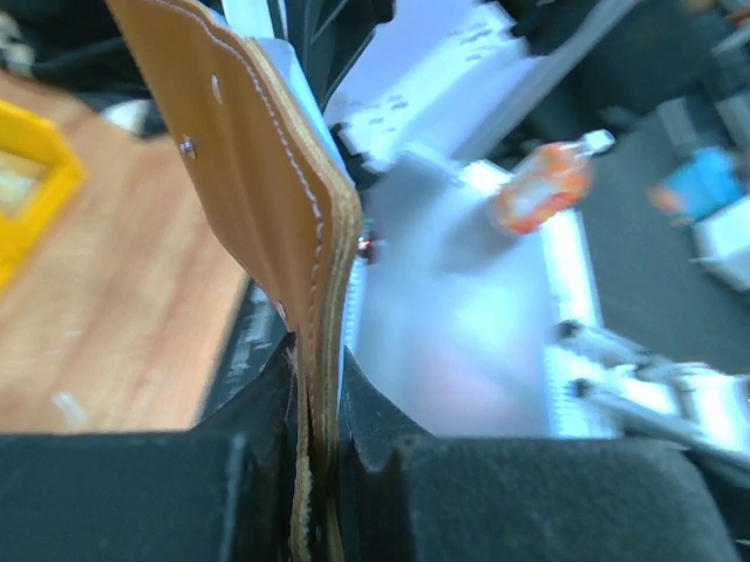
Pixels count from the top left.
Q: Interpolating halfway from the brown leather at pixel 274,187 toward the orange bottle at pixel 546,187, is the new point to the left or right of where you started?
A: right
Q: Should a rope on the orange bottle at pixel 546,187 be pulled rightwards to centre it in the frame?
A: no
